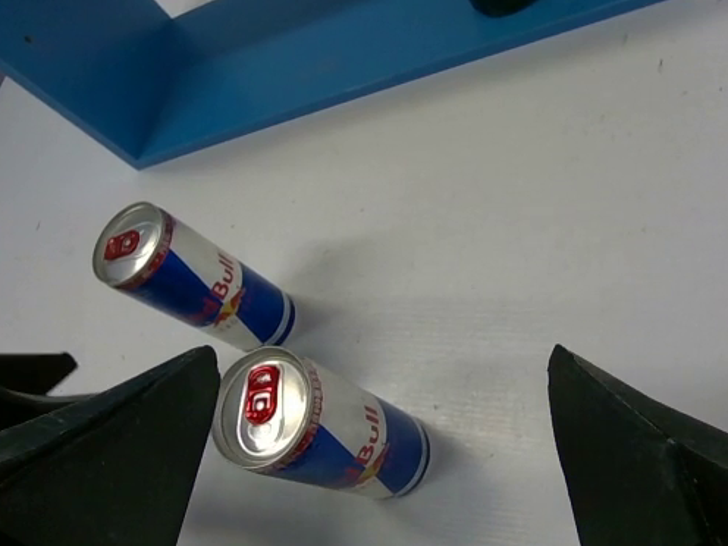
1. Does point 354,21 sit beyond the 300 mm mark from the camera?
yes
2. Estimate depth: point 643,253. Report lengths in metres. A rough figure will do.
approx. 0.32 m
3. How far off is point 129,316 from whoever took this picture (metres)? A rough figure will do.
approx. 0.51 m
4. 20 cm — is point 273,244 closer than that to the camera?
no
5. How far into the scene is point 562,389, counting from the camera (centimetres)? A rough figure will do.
approx. 13 cm
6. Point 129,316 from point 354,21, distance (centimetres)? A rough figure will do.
approx. 33 cm
